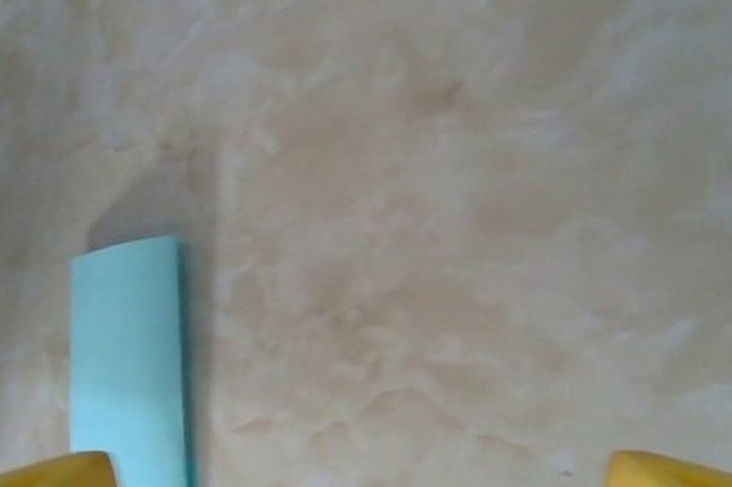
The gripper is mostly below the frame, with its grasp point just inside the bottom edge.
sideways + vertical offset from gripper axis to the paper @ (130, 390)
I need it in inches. Left 4 inches; down 5 inches
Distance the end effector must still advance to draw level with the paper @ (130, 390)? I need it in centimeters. 17 centimeters
